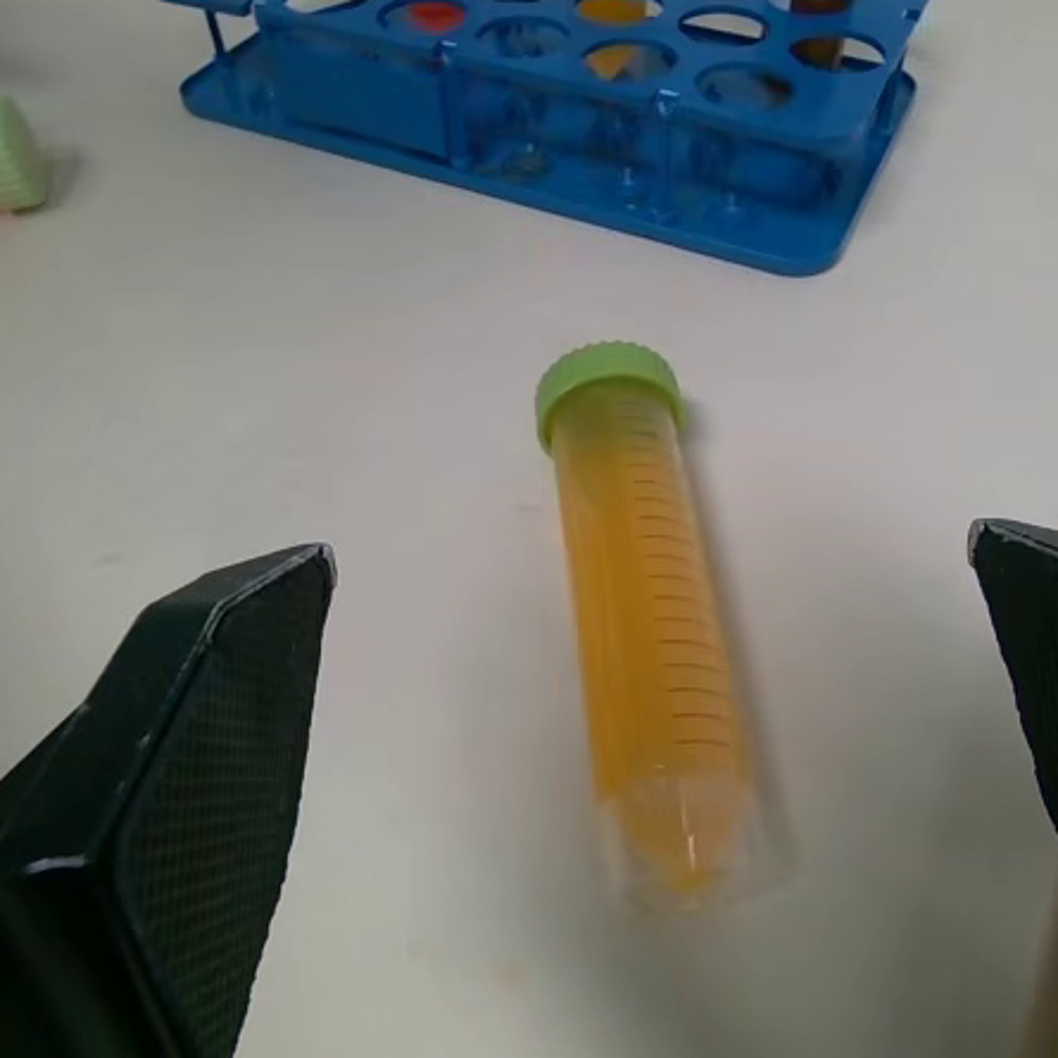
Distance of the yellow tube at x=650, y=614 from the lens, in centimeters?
Depth: 17.5cm.

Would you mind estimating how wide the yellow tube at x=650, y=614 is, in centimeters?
Something like 2.8cm.

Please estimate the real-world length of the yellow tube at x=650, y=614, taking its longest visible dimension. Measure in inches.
4.5in or so.

